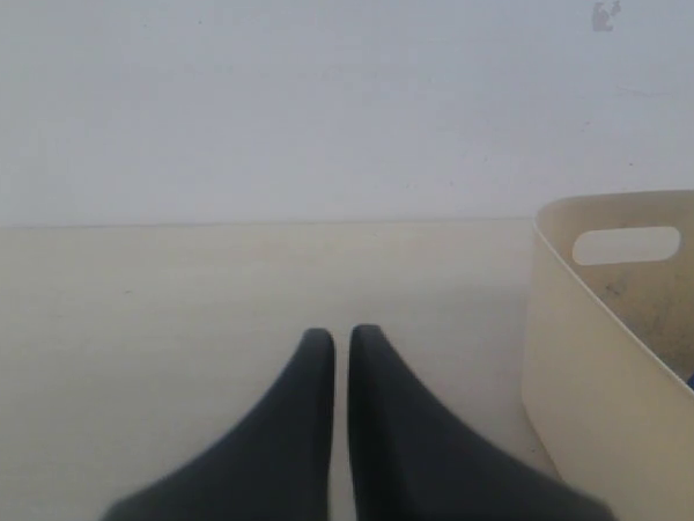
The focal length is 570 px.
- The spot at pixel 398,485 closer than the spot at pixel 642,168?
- yes
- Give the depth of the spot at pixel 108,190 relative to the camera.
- about 673 millimetres
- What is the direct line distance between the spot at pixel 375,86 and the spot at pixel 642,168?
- about 334 millimetres
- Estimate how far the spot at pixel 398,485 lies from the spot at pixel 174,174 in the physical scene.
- about 648 millimetres
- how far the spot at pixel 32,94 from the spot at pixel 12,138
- about 62 millimetres
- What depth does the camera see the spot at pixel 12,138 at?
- about 638 millimetres
